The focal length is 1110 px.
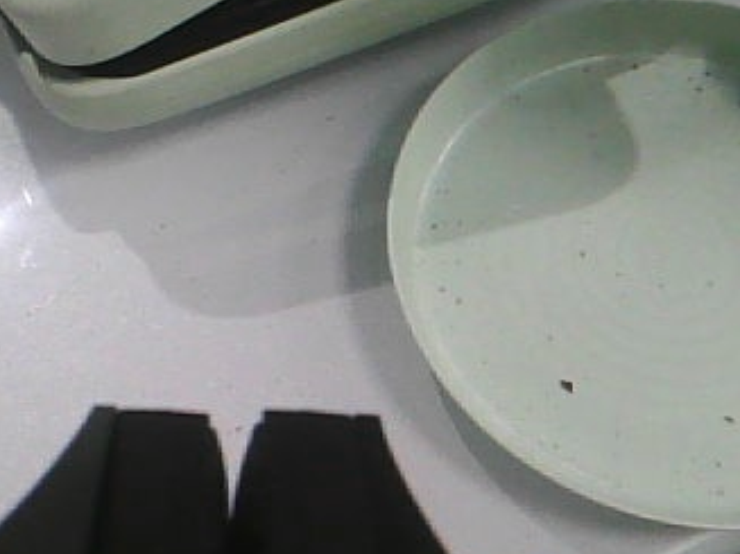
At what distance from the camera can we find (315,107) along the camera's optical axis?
0.405m

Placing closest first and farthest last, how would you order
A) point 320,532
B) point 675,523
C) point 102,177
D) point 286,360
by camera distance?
point 320,532
point 675,523
point 286,360
point 102,177

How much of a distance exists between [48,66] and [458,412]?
16.9 centimetres

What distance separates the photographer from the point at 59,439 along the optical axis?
1.150 feet

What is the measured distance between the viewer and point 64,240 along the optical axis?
1.245ft

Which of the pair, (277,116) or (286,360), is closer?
(286,360)

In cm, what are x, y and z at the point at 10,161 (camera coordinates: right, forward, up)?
(-13.1, 39.1, 4.2)

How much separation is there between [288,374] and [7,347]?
0.095m

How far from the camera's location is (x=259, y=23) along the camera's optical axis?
0.348 m

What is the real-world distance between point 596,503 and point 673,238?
9.3 centimetres

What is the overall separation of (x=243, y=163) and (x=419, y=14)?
0.263 ft

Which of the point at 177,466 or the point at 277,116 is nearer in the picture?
the point at 177,466

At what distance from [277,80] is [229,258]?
0.208 feet

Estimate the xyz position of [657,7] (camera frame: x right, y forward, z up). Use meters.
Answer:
(0.100, 0.402, 0.095)

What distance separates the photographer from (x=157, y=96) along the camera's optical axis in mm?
347

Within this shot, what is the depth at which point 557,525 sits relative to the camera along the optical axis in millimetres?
349

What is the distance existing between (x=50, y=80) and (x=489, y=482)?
18.5 cm

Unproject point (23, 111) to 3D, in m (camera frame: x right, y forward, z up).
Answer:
(-0.128, 0.400, 0.061)

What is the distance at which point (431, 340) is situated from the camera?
360 mm

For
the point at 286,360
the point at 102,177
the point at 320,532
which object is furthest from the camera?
the point at 102,177

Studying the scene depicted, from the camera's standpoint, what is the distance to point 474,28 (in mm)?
421

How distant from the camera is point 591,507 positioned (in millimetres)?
353

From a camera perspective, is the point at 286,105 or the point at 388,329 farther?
the point at 286,105
